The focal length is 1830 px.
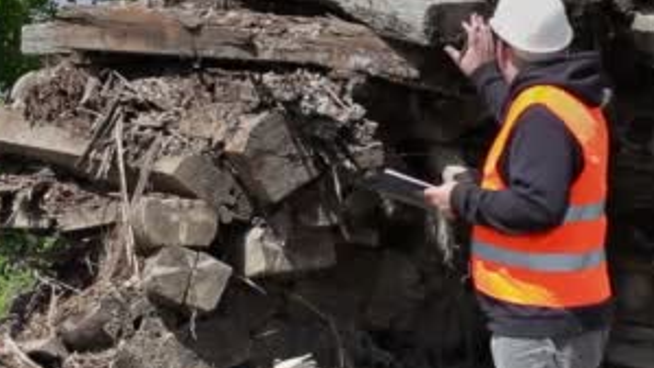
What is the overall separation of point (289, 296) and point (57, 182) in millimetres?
1066

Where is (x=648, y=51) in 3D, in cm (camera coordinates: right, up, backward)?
(126, 52, -718)

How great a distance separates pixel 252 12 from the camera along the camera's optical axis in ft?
24.5

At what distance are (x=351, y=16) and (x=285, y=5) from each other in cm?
46

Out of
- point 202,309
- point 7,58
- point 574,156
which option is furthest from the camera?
point 7,58

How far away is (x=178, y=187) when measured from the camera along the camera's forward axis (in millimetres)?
6916

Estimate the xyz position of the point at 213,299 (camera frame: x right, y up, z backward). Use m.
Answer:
(-0.43, -0.43, -6.84)

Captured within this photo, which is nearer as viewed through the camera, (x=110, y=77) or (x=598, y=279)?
(x=598, y=279)

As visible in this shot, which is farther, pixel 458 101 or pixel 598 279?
pixel 458 101

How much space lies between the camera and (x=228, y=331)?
7066 millimetres

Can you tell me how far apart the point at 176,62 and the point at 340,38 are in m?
0.74

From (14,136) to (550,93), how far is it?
2733 millimetres

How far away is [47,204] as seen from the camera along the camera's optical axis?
7.46 m

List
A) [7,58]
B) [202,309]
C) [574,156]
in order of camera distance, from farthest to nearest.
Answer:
1. [7,58]
2. [202,309]
3. [574,156]

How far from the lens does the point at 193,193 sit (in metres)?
6.87

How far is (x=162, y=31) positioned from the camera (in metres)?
7.20

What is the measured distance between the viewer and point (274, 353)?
7.26 m

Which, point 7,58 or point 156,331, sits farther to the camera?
point 7,58

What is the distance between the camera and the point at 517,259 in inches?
222

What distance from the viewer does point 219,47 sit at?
23.4 feet

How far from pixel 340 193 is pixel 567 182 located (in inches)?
63.1

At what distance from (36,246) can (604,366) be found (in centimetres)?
257

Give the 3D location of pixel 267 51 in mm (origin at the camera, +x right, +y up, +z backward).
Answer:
(-227, 509, -7041)
